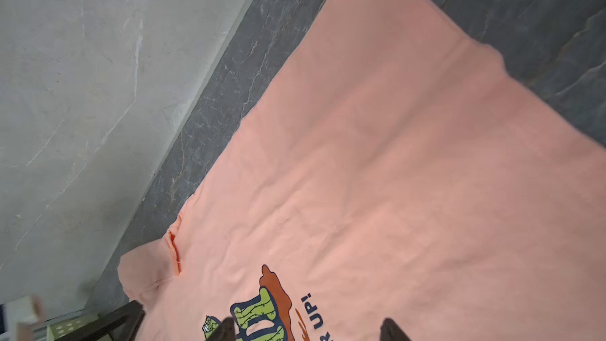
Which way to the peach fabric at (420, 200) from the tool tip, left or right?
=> right
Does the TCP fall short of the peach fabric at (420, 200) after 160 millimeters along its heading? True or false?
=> false
